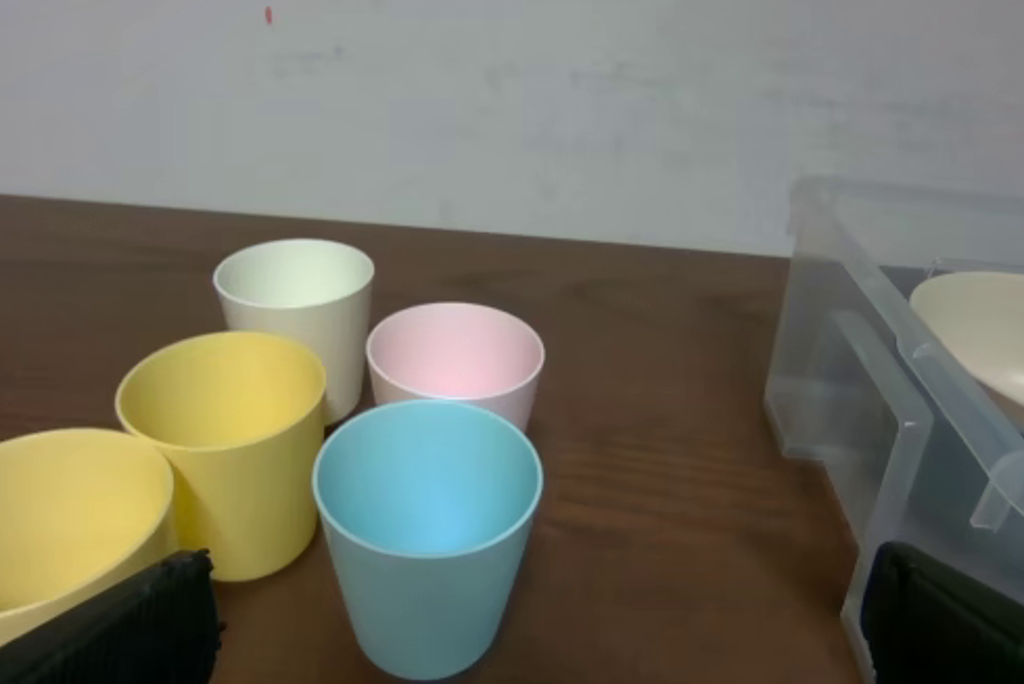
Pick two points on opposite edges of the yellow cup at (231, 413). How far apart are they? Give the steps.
True span ≈ 10.1 cm
Edges: (193, 337), (301, 550)
Span in the image = √((301 - 193)² + (550 - 337)²) = 239 px
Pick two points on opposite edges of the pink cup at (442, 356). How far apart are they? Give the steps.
True span ≈ 7.6 cm
Edges: (369, 343), (538, 373)
Span in the image = √((538 - 369)² + (373 - 343)²) = 172 px
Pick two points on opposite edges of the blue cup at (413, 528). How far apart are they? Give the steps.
True span ≈ 10.0 cm
Edges: (373, 662), (451, 402)
Span in the image = √((451 - 373)² + (662 - 402)²) = 271 px
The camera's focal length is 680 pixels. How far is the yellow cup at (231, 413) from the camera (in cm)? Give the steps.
Depth = focal length × true span / span in the image = 680 × 10.1 / 239 = 28.7 cm
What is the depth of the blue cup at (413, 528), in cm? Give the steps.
Depth = focal length × true span / span in the image = 680 × 10.0 / 271 = 25.1 cm
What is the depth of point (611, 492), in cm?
34.8
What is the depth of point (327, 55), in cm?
53.9
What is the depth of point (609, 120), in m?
0.559
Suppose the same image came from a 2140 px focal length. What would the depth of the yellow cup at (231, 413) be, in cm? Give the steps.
Depth = focal length × true span / span in the image = 2140 × 10.1 / 239 = 90.4 cm
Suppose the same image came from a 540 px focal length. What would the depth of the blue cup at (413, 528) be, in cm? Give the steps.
Depth = focal length × true span / span in the image = 540 × 10.0 / 271 = 19.9 cm
